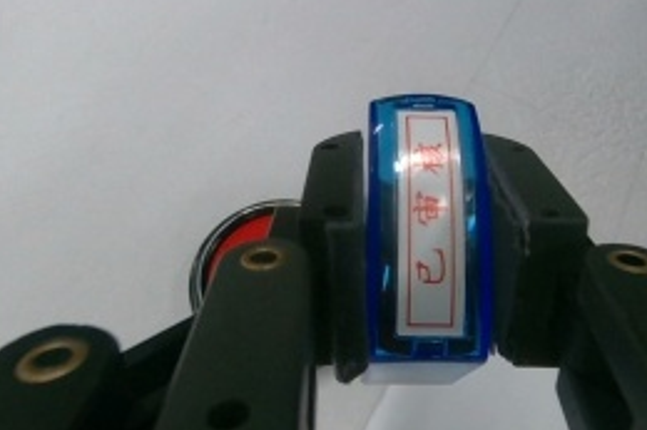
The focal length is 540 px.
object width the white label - 0.4 inches
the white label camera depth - 3.8 inches
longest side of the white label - 1.7 inches
